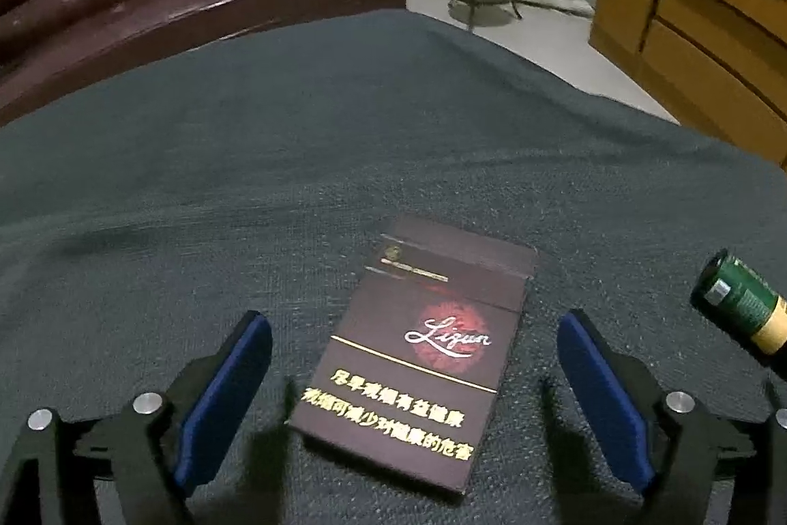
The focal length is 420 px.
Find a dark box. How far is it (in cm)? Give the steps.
Position in the image: (409, 371)
Endpoints: (342, 318), (502, 373)
Size in the image = √((502 - 342)² + (373 - 318)²) = 169 px
Real size ≈ 5.3 cm
Depth = focal length · real size / size in the image = 420 · 5.3 / 169 = 13.2 cm
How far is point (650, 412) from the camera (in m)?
0.066
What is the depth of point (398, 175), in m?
0.205
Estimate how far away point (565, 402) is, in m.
0.130
